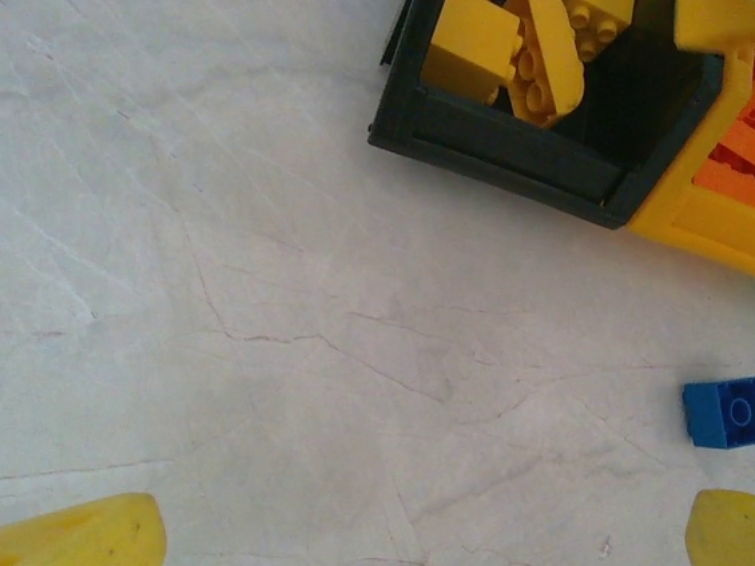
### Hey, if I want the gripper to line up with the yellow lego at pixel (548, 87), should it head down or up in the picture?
up

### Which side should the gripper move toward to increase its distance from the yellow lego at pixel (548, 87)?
left

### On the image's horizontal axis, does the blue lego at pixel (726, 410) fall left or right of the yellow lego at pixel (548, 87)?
right

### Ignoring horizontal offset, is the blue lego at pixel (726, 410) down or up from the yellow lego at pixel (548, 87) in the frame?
down

